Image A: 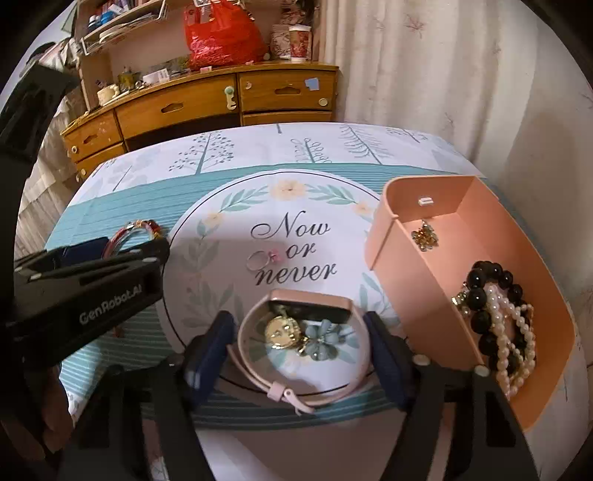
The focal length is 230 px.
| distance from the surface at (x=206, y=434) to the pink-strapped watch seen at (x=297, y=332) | 3.0 inches |
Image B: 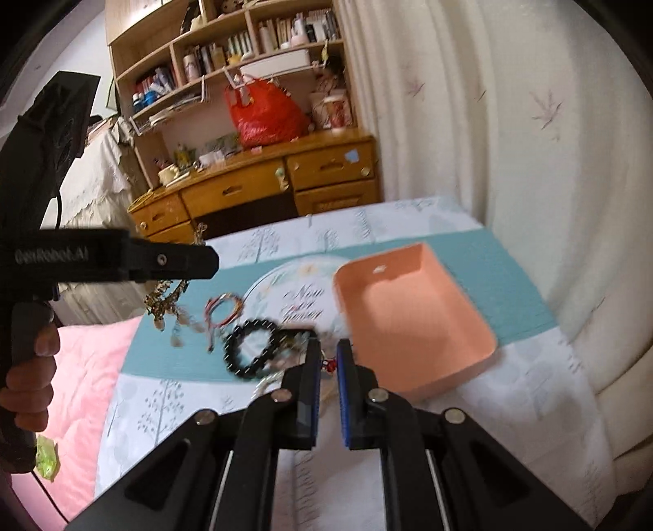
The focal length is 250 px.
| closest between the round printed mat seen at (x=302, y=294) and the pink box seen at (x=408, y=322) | the pink box |
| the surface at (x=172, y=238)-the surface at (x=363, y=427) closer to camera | the surface at (x=363, y=427) |
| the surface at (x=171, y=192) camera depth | 35.2 inches |
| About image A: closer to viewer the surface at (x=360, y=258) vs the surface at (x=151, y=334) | the surface at (x=151, y=334) |
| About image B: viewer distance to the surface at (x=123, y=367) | 11.8 inches |
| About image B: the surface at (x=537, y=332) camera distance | 8.8 inches |
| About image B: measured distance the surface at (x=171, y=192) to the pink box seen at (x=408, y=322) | 42.9 inches |
